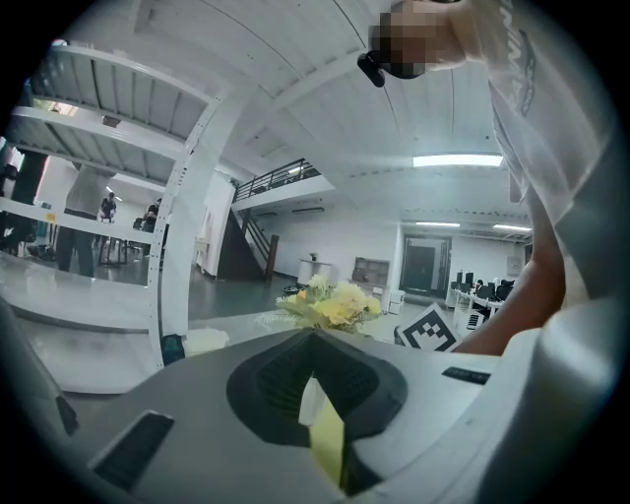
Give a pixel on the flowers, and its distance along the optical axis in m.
column 331, row 302, 0.27 metres
